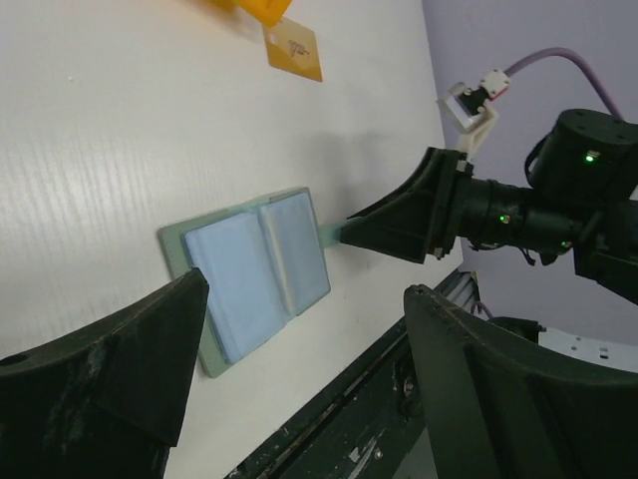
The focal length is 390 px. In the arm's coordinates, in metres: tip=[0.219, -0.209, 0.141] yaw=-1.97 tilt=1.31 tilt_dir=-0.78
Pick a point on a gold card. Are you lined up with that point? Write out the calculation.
Gold card: pixel (291, 42)
Where the gripper would land if lowered straight down: (130, 308)
Gap right in the image ≈ 0.123 m
Gap up in the image ≈ 0.258 m
Image right, in the arm's axes = (cos(yaw), sin(yaw)) = (cos(-1.97), sin(-1.97)) = (-0.389, -0.921)
Image up, in the arm's axes = (-sin(yaw), cos(yaw)) = (0.921, -0.389)
Move = gap right · image right + gap up · image up = 0.123 · (-0.389, -0.921) + 0.258 · (0.921, -0.389) = (0.190, -0.214) m
New position = tip + move = (0.219, -0.209) + (0.190, -0.214) = (0.409, -0.423) m
Distance to move = √(0.190² + (-0.214)²) = 0.286 m
Lined up (within 0.02 m)? 0.286 ≥ 0.02, so no
